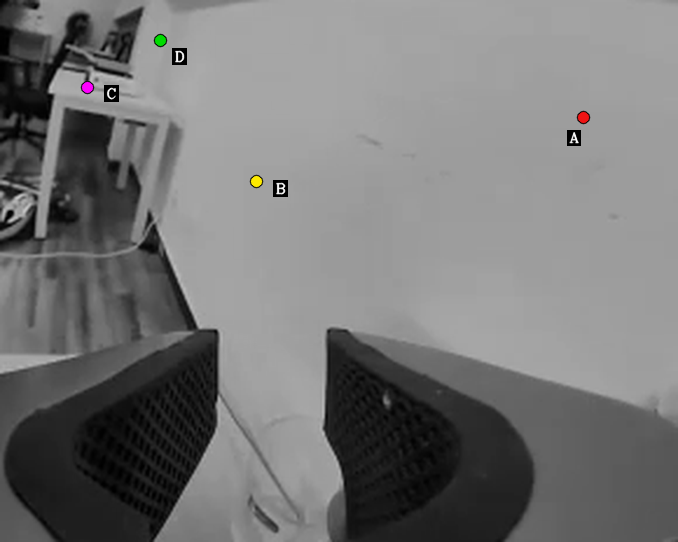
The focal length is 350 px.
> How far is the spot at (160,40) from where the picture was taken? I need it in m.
1.796 m.
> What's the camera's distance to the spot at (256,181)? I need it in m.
0.995 m.
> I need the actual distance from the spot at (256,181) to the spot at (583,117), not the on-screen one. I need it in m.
0.823 m.
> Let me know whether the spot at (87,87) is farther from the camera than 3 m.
Nope.
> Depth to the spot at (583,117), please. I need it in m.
0.411 m.
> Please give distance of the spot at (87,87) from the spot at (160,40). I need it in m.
0.944 m.
